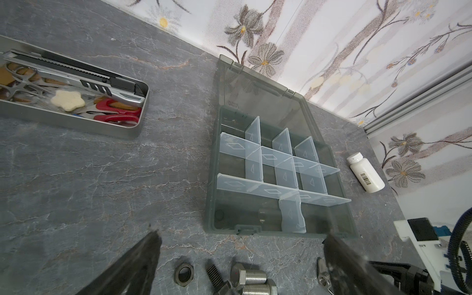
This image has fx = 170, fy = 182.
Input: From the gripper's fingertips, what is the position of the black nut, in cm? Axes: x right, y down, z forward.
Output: (-6.9, 9.6, 10.4)
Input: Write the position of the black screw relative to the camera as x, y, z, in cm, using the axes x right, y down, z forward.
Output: (-3.0, 15.3, 20.6)
